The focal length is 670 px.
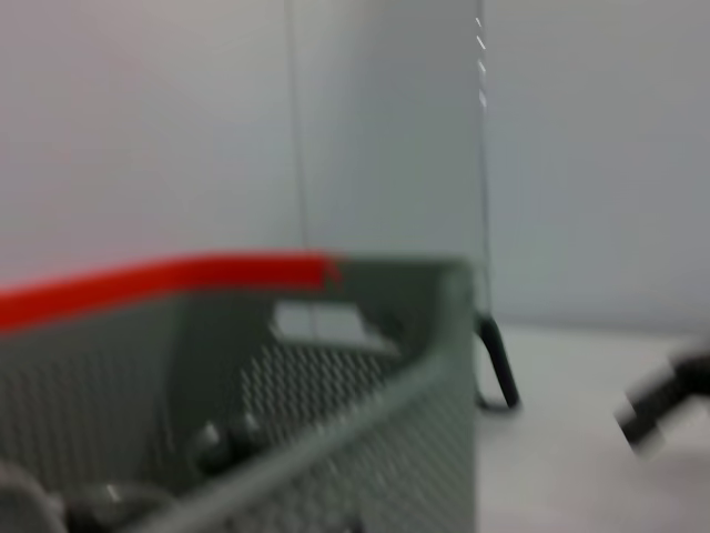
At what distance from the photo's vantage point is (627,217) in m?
0.852

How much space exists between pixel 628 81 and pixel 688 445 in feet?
1.509

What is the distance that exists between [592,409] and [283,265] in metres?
0.365

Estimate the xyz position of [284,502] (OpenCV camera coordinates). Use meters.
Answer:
(-0.020, 0.074, 0.218)

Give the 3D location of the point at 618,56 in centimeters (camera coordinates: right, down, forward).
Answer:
(32.7, -26.0, 82.5)

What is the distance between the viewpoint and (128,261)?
0.467 metres

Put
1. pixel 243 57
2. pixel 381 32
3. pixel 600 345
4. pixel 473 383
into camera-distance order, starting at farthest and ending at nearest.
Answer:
1. pixel 600 345
2. pixel 381 32
3. pixel 243 57
4. pixel 473 383

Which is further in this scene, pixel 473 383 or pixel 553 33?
pixel 553 33

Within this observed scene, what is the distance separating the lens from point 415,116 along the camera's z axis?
2.577 feet

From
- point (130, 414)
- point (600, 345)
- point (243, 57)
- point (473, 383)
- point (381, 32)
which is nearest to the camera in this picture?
point (473, 383)

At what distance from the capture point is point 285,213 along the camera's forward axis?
603 millimetres

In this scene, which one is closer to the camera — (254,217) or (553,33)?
(254,217)

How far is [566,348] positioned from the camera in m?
0.856

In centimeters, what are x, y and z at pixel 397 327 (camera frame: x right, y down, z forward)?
(3.1, 3.5, 42.1)

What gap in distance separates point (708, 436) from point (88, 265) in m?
0.512

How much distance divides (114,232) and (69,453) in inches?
5.69

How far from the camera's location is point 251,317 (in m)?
0.484

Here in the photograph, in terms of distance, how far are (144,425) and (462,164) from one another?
56.8cm

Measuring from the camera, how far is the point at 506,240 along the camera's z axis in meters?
0.934

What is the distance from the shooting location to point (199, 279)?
48.8cm

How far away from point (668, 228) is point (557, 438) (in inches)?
14.50

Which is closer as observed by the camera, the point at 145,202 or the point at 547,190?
the point at 145,202

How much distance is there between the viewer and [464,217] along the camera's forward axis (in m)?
0.894
